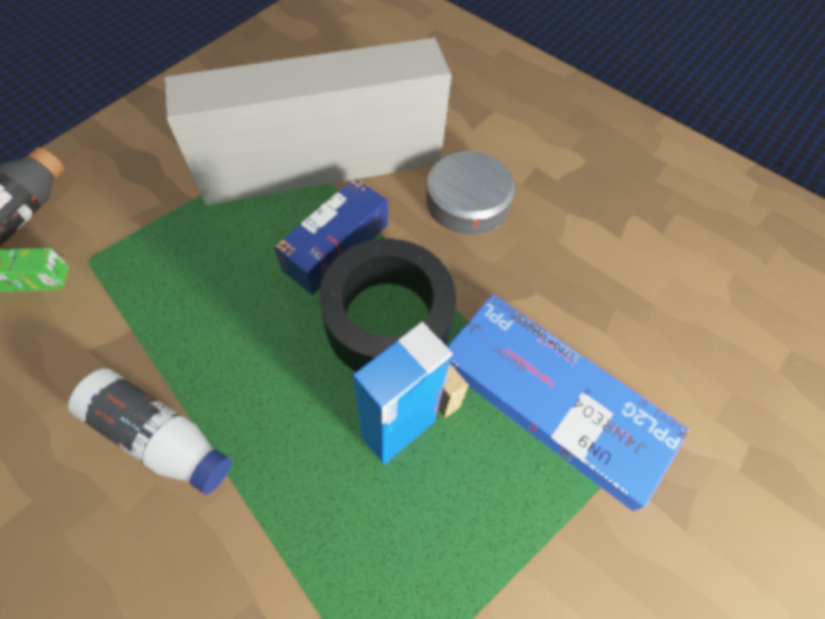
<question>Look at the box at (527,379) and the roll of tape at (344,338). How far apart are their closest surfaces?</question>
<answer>5 millimeters</answer>
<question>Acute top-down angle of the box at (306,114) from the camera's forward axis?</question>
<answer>71 degrees</answer>
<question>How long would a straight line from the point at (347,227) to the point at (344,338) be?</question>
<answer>112 millimeters</answer>
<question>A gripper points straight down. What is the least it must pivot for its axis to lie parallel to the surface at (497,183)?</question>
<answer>90 degrees</answer>
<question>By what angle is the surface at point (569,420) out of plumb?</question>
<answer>90 degrees</answer>
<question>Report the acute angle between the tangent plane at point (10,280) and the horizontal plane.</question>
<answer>89 degrees</answer>
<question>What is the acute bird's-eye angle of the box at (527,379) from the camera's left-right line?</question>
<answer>39 degrees</answer>
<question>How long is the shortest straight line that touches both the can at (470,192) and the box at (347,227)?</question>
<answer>44 millimeters</answer>
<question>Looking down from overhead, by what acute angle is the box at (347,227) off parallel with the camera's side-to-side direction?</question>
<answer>50 degrees</answer>
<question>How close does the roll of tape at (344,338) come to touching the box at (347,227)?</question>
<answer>12 millimeters</answer>
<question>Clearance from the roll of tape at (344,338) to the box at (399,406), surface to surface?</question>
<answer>18 millimeters</answer>
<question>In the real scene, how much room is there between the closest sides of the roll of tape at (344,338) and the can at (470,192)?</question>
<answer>58 millimeters</answer>
